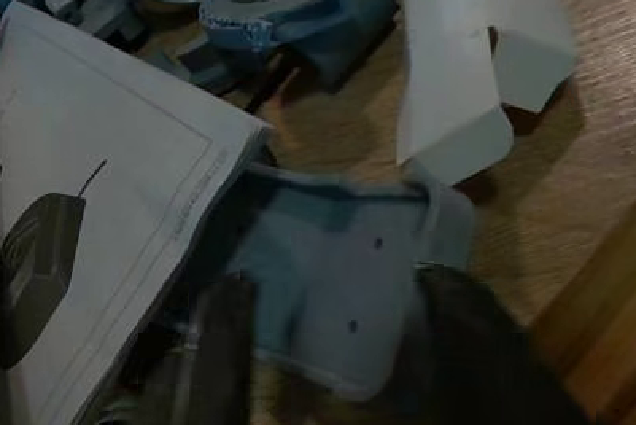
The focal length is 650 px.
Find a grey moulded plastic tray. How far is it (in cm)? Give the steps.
Position in the image: (331, 249)
Edge pixels: (280, 365), (357, 185)
Apparent size = √((357 - 280)² + (365 - 185)²) = 196 px
True size ≈ 4.2 cm
Distance = focal length · true size / apparent size = 650 · 4.2 / 196 = 13.9 cm
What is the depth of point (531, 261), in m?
0.13
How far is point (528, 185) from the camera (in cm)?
14.0
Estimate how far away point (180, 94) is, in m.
0.17
